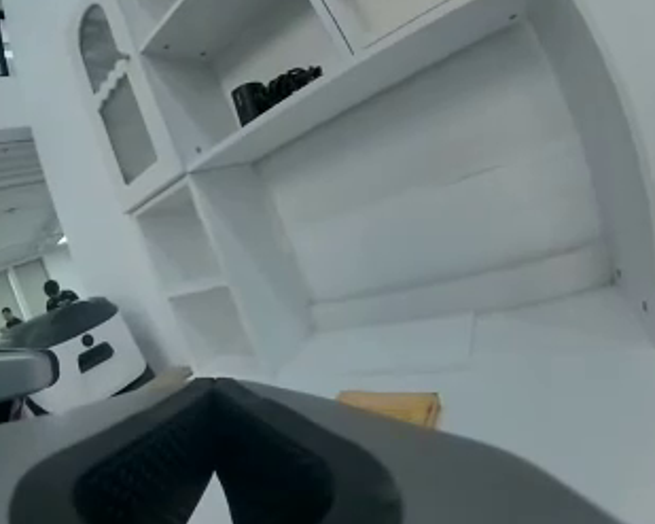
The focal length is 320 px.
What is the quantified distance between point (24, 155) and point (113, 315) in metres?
2.164

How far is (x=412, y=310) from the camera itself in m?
0.781

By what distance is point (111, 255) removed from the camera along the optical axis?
51.95 inches

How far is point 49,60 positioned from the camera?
3.564ft

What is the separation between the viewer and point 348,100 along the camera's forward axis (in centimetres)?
61.4

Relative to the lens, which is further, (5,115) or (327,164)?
(5,115)

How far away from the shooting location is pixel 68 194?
1381 mm

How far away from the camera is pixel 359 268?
818 mm

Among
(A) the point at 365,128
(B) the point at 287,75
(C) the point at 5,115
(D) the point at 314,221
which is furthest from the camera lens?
(C) the point at 5,115

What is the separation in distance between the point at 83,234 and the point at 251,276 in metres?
1.350

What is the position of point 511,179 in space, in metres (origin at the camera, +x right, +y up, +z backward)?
(0.366, 0.148, -0.619)

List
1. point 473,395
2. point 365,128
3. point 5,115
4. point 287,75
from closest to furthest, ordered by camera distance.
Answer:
point 473,395, point 287,75, point 365,128, point 5,115

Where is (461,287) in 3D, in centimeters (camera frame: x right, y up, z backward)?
(28.8, -5.7, -71.9)

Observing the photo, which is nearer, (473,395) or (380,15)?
(473,395)

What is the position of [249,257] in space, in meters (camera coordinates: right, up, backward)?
(-0.178, 0.008, -0.732)

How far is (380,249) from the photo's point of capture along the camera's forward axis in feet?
2.557

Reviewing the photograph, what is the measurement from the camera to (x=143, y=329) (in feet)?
4.523

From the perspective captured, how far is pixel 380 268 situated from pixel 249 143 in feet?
1.375

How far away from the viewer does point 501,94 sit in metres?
0.570

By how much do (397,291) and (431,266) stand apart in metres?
0.101

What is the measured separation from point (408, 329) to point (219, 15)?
2.740ft

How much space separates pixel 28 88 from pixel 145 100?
182.0 cm

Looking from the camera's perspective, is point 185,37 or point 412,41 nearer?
point 412,41
